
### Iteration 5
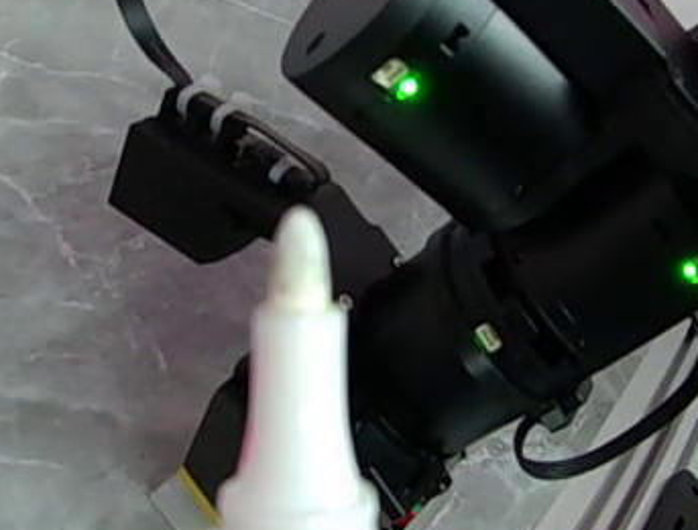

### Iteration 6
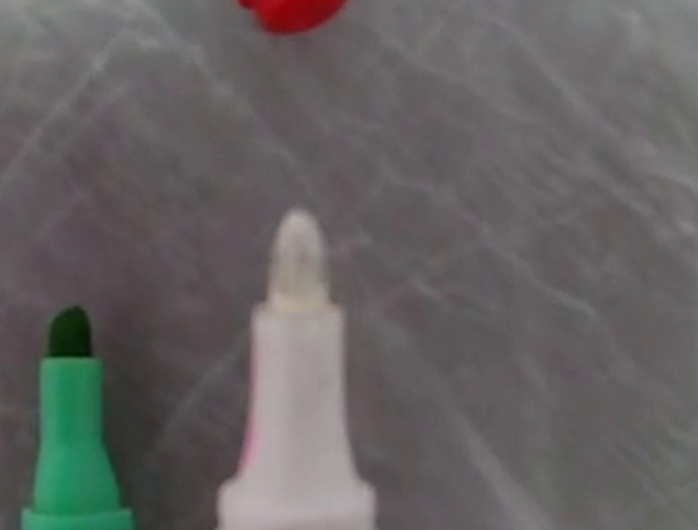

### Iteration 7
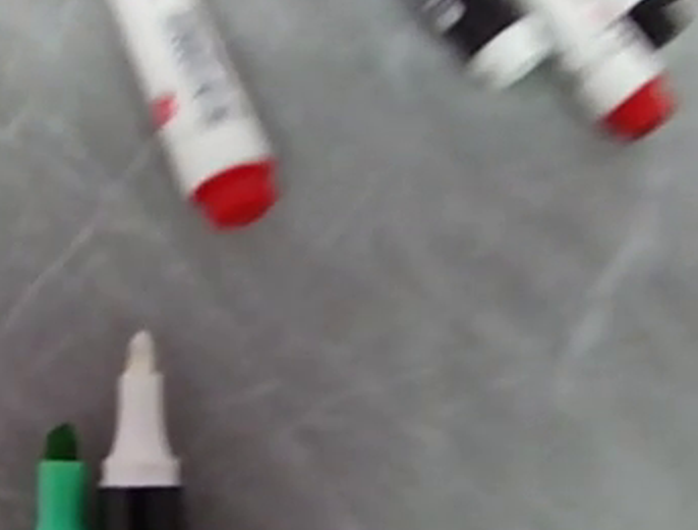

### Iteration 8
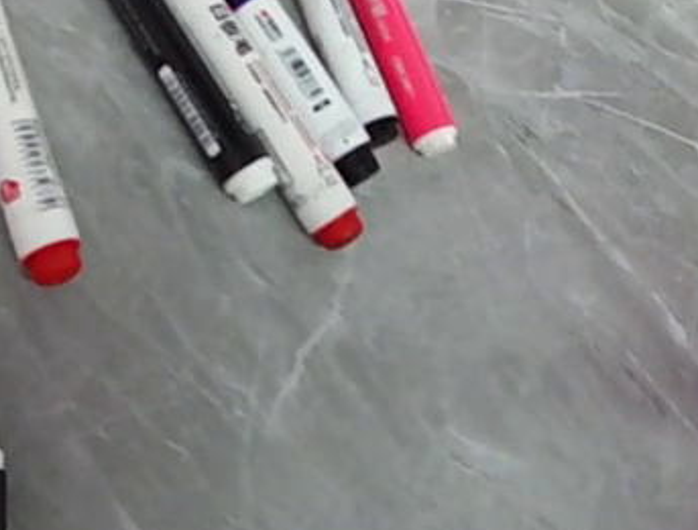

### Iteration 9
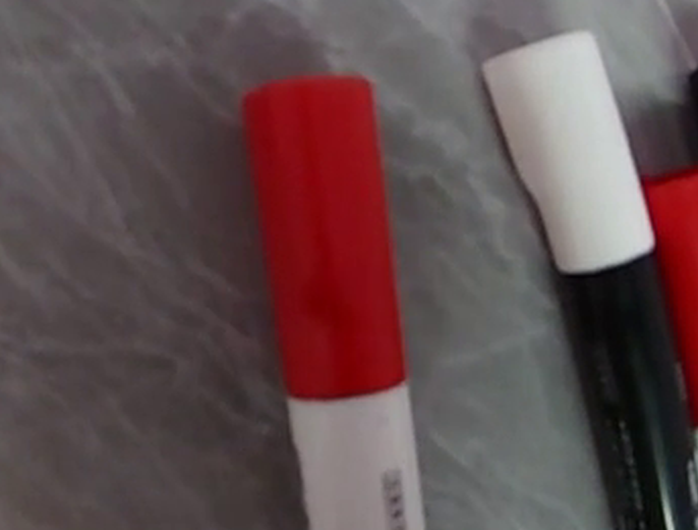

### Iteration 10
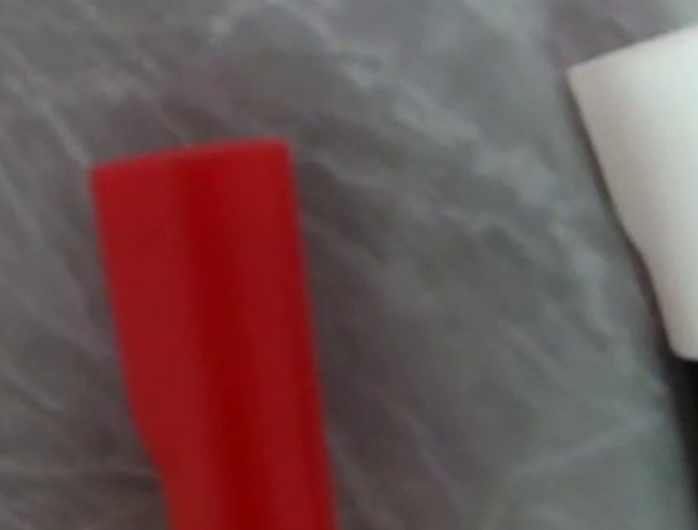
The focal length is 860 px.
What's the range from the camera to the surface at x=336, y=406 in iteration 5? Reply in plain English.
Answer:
The surface at x=336, y=406 in iteration 5 has a depth from the camera of 64 millimetres.
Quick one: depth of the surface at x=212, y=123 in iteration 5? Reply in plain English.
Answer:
The camera is separated from the surface at x=212, y=123 in iteration 5 by 262 millimetres.
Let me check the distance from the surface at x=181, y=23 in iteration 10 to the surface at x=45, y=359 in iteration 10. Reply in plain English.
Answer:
The surface at x=181, y=23 in iteration 10 and the surface at x=45, y=359 in iteration 10 sit about 36 millimetres from each other.
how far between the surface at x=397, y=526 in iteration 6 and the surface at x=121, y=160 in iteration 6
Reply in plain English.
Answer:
A straight line from the surface at x=397, y=526 in iteration 6 to the surface at x=121, y=160 in iteration 6 would be 63 millimetres long.
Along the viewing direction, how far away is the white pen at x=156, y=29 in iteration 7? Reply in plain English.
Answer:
Measured from the camera, the white pen at x=156, y=29 in iteration 7 is 153 millimetres away.
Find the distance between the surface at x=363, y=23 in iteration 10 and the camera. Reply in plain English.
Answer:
The depth of the surface at x=363, y=23 in iteration 10 is 83 millimetres.
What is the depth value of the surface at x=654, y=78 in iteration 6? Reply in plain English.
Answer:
The distance from the camera to the surface at x=654, y=78 in iteration 6 comes out to 115 millimetres.
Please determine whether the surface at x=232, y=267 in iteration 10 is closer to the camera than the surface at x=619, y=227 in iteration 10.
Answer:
Yes
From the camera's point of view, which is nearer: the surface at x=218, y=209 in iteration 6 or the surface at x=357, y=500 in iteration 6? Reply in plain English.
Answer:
Of the surface at x=218, y=209 in iteration 6 and the surface at x=357, y=500 in iteration 6, the camera is closer to the surface at x=357, y=500 in iteration 6.
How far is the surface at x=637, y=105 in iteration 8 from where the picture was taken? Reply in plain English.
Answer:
Relative to the camera, the surface at x=637, y=105 in iteration 8 sits at a depth of 353 millimetres.
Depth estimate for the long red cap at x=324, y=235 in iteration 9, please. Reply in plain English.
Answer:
Relative to the camera, the long red cap at x=324, y=235 in iteration 9 sits at a depth of 99 millimetres.
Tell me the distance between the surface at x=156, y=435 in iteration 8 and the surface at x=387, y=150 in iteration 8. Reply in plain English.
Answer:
The 3D distance between the surface at x=156, y=435 in iteration 8 and the surface at x=387, y=150 in iteration 8 comes to 119 millimetres.
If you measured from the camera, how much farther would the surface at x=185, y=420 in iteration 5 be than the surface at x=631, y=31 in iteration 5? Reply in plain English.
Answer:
Behind the surface at x=631, y=31 in iteration 5, at a greater camera distance, sits the surface at x=185, y=420 in iteration 5, by 170 millimetres.
